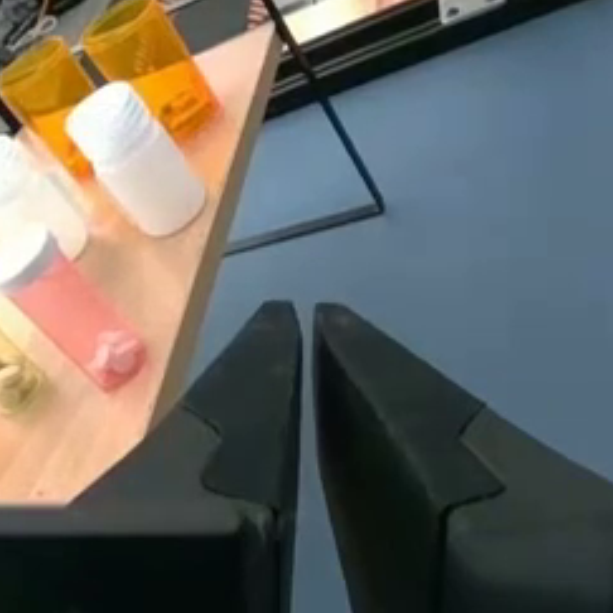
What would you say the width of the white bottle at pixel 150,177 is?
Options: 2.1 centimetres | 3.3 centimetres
3.3 centimetres
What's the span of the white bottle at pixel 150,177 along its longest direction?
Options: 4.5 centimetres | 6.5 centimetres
6.5 centimetres
